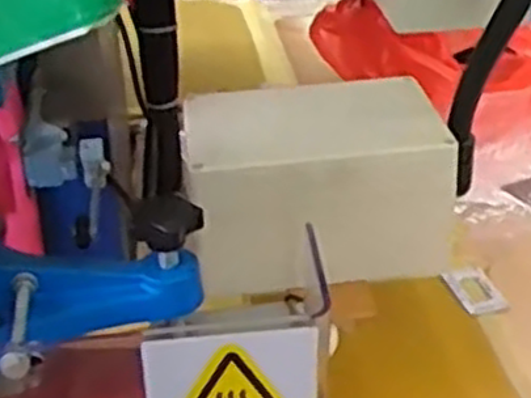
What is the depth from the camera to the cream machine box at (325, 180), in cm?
56.4
